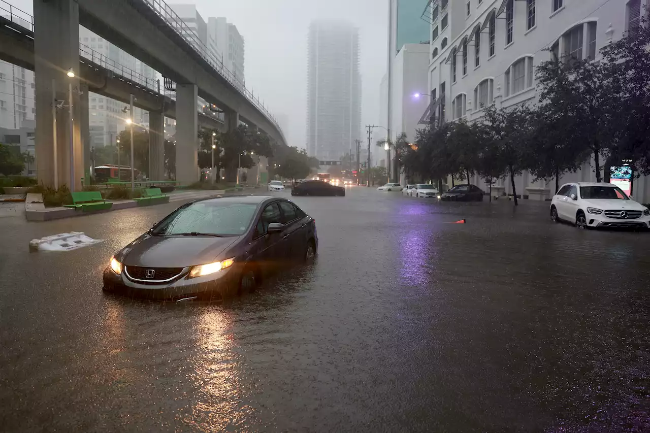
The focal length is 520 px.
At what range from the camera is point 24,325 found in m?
5.49

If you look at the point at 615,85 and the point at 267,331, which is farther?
the point at 615,85

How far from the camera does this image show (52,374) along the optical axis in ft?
13.4

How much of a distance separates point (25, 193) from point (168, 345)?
31.3 metres

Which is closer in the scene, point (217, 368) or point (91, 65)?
point (217, 368)

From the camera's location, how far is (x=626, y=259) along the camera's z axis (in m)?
10.7

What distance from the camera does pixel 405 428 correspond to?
3.25 metres

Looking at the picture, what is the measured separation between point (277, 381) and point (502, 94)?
47584mm

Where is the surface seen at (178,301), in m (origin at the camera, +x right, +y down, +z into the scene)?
(-1.76, 1.02, 6.30)

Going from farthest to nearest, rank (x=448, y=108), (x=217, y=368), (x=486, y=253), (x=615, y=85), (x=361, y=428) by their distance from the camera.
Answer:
(x=448, y=108), (x=615, y=85), (x=486, y=253), (x=217, y=368), (x=361, y=428)

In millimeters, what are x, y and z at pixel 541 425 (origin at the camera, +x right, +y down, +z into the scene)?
(1373, 1330, 3324)

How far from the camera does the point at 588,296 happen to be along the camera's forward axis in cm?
721

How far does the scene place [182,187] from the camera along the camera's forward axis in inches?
2005

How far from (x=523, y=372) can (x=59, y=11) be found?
96.9 ft

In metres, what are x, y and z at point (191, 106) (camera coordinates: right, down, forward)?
(-12.22, -10.05, 47.94)

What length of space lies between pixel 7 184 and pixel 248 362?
35666 millimetres

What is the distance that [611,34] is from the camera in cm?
2977

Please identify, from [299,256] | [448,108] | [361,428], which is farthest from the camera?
[448,108]

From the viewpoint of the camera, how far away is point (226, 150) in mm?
65312

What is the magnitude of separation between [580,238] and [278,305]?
11.1 meters

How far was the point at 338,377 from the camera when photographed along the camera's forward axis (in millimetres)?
4066

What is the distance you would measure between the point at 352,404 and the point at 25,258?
874 centimetres

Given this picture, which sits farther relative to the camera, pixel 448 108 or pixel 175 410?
pixel 448 108
